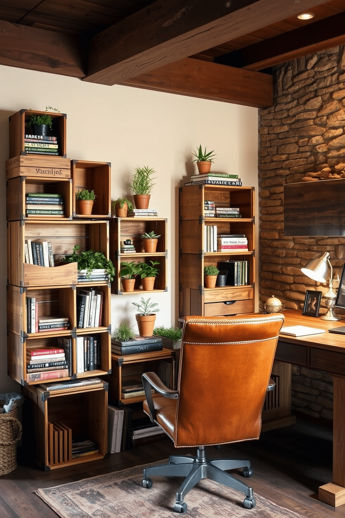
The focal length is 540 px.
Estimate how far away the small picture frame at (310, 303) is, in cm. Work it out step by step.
Edge pixels: (314, 290), (310, 316)
Physical size ≈ 19.2 cm
Apparent size = √((314 − 310)² + (316 − 290)²) = 26 px
Distance = focal length × physical size / apparent size = 540 × 19.2 / 26 = 398.8 cm
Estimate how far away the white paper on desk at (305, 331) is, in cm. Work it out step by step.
Edge pixels: (279, 330), (325, 330)
Physical size ≈ 28.3 cm
Apparent size = 325 − 279 = 46 px
Distance = focal length × physical size / apparent size = 540 × 28.3 / 46 = 332.2 cm
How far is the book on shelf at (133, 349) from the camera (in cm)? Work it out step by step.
Edge pixels: (111, 349), (162, 347)
Physical size ≈ 37.4 cm
Apparent size = √((162 − 111)² + (349 − 347)²) = 51 px
Distance = focal length × physical size / apparent size = 540 × 37.4 / 51 = 396.0 cm
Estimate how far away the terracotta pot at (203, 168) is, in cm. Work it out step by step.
Edge pixels: (196, 162), (211, 162)
Physical size ≈ 12.6 cm
Apparent size = 211 − 196 = 15 px
Distance = focal length × physical size / apparent size = 540 × 12.6 / 15 = 453.6 cm
